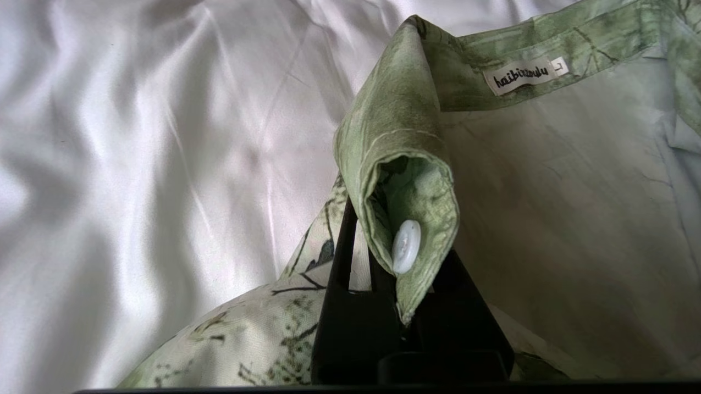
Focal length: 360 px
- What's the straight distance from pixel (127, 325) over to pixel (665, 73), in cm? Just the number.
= 29.6
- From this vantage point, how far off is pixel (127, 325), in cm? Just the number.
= 12.8
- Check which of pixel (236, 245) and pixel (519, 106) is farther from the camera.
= pixel (519, 106)
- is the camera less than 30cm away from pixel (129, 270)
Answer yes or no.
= Yes.
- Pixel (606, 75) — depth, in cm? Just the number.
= 20.7
